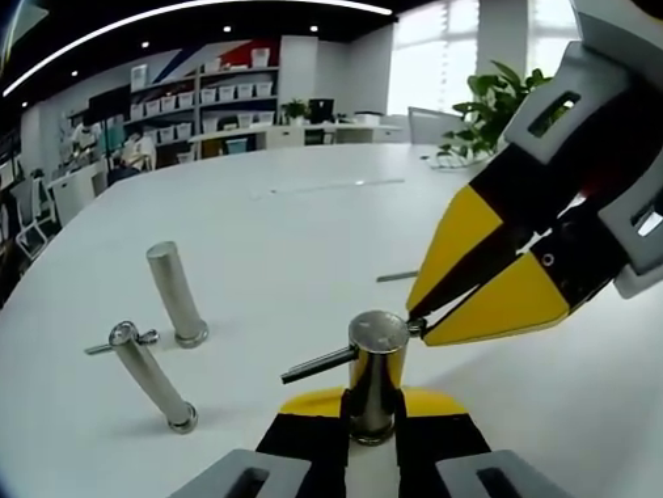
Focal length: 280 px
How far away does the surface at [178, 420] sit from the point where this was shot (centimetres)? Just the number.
10.0
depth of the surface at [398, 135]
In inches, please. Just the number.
128.5
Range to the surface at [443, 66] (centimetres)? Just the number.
277.3
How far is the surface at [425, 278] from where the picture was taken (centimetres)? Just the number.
8.8
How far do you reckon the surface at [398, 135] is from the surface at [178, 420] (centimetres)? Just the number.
363.1
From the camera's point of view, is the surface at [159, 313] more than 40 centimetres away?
No
